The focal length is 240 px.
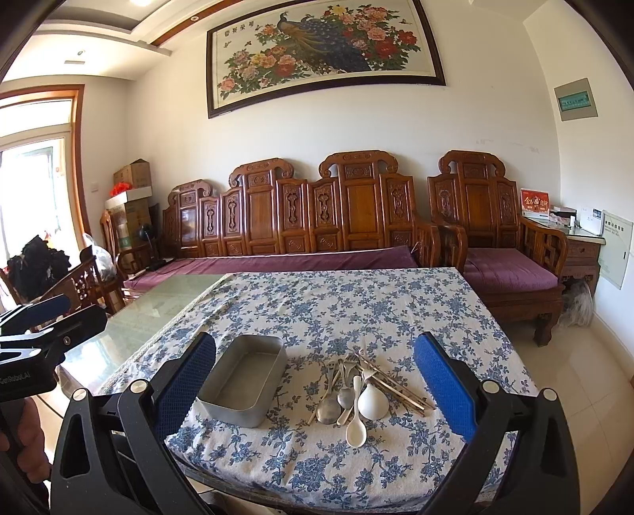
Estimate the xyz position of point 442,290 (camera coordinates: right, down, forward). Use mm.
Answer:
(408, 76, 710)

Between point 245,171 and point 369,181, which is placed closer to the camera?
point 369,181

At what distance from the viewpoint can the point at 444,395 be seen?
79mm

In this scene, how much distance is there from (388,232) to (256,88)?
1.443 metres

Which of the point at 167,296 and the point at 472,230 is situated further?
the point at 472,230

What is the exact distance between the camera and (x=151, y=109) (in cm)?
165.7

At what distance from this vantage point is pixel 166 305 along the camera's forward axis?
0.824m

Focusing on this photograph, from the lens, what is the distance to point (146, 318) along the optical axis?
733 millimetres

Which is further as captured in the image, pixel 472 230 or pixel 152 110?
pixel 152 110

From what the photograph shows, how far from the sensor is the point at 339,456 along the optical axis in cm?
28.2

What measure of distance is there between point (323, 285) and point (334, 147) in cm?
109.5

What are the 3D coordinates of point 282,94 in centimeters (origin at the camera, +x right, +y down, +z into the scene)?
(-23.7, -124.7, 142.3)

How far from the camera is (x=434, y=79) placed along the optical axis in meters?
1.148

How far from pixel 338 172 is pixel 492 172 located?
109.5 centimetres

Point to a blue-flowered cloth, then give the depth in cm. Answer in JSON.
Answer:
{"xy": [357, 305], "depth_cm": 70.5}

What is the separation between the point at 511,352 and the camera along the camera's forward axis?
1.295 feet

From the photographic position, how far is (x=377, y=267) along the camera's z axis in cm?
124.5

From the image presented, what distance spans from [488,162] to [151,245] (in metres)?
2.657
